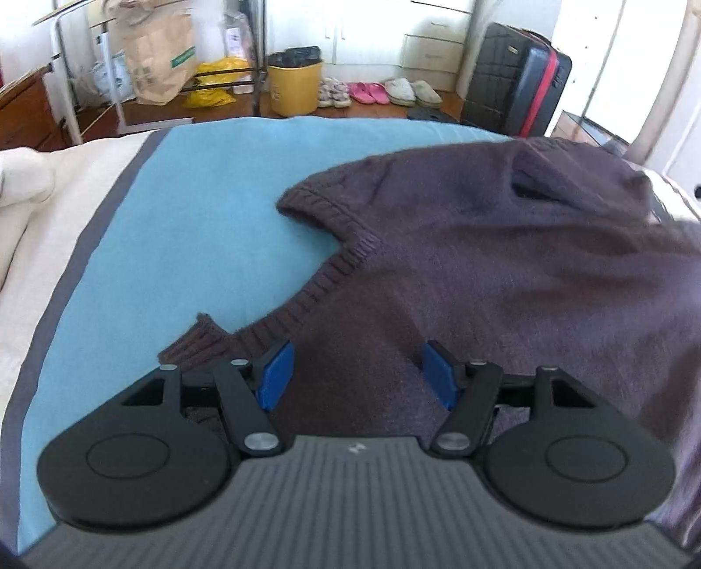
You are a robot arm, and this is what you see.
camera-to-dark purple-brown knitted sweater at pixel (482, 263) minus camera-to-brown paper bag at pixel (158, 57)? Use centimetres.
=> -60.4
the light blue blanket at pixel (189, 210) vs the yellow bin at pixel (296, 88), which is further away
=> yellow bin
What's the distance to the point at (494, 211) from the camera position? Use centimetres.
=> 21.8
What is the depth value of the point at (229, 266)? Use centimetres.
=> 19.0
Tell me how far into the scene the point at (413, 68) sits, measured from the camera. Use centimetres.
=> 141.1
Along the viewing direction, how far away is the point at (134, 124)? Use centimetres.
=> 103.2
